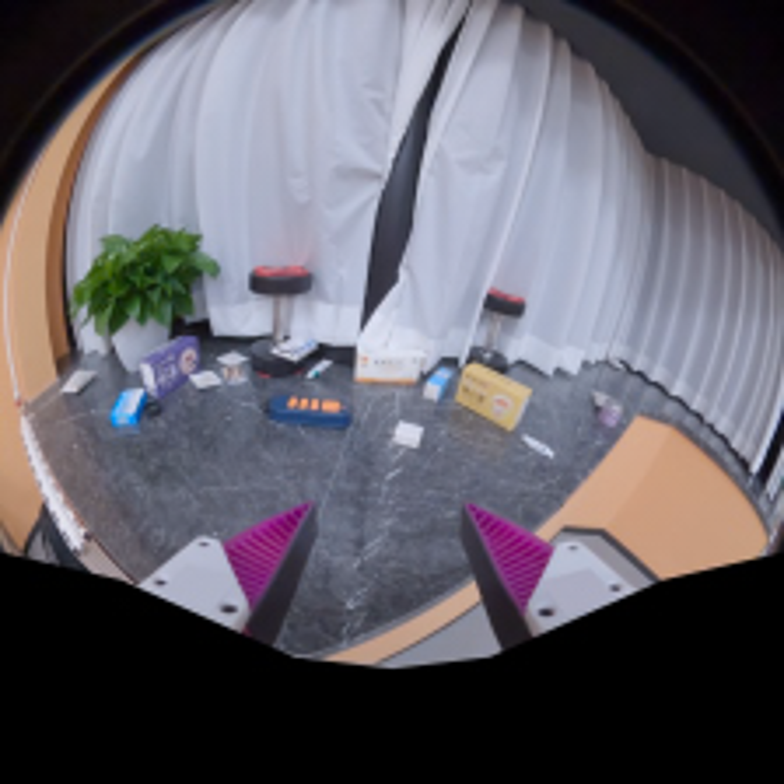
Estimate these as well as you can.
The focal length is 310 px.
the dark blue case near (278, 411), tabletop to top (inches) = 1.2
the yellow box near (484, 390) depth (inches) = 28.7
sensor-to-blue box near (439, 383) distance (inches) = 31.0
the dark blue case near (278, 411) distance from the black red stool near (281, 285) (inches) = 11.4
